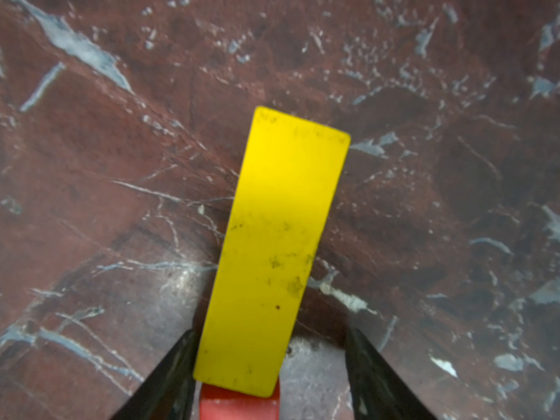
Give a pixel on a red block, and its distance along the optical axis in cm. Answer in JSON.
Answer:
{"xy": [239, 405], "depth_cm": 8.7}

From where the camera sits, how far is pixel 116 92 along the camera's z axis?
0.079 m

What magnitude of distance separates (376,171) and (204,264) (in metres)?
0.073

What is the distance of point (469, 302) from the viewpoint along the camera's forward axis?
3.91 inches

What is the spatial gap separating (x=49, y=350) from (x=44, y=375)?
0.038ft

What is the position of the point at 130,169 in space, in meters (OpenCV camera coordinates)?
(-0.055, -0.014, 0.084)

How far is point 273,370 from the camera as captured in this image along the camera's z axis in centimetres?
8.5

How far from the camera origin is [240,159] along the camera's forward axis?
0.085 meters

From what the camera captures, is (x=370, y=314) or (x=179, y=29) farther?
(x=370, y=314)

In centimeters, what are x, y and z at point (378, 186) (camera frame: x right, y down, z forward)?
(3.6, -0.8, 8.9)

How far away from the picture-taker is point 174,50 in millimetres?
77

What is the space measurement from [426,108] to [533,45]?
4.0 centimetres

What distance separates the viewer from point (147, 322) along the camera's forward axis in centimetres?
9.5

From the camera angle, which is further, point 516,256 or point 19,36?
point 516,256

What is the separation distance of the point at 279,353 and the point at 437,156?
87mm

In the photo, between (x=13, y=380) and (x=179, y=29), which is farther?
(x=13, y=380)

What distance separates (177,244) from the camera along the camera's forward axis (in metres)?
0.090

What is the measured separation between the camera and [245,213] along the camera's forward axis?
73 mm
